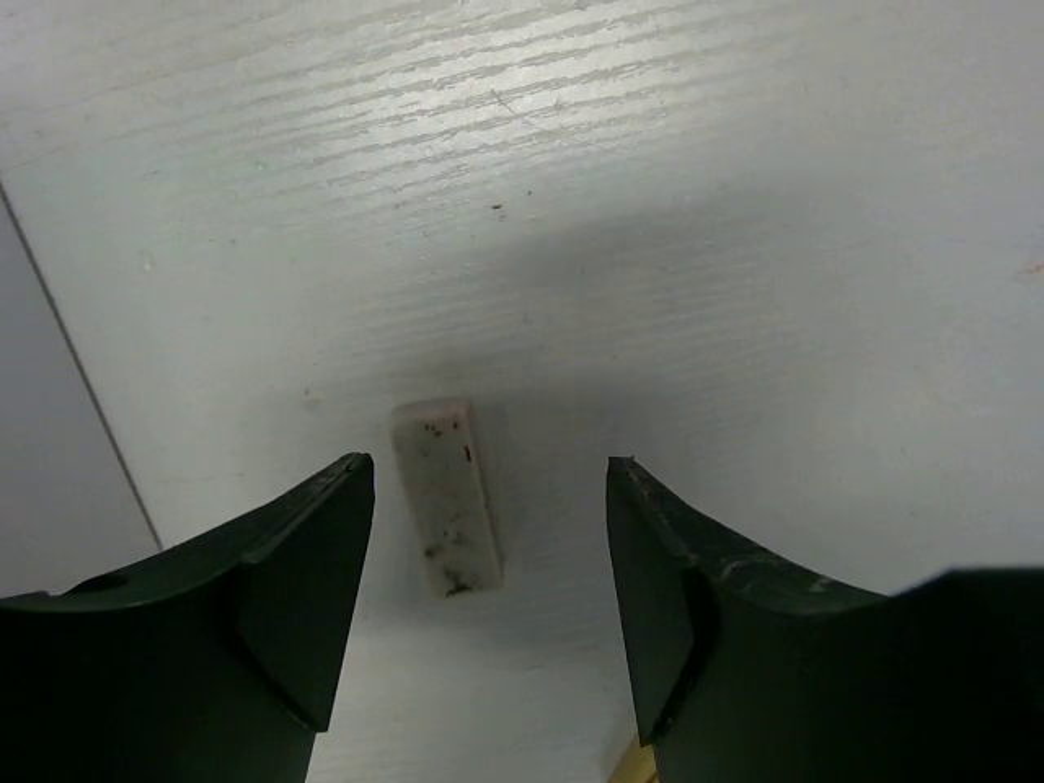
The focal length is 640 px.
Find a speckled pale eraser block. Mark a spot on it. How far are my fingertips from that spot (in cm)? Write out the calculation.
Where the fingertips would meet: at (486, 469), depth ≈ 14.9 cm
Speckled pale eraser block: at (444, 519), depth ≈ 17.0 cm
Forward = object depth - fingertip depth = 17.0 - 14.9 = 2.1 cm
Right of the fingertips ≈ -1.2 cm
Down from the fingertips ≈ 1.6 cm
Total distance = √(forward² + right² + down²) = √(2.1² + (-1.2)² + 1.6²) = 2.9 cm
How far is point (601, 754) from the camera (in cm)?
20.5
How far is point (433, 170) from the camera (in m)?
0.15
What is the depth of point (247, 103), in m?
0.15
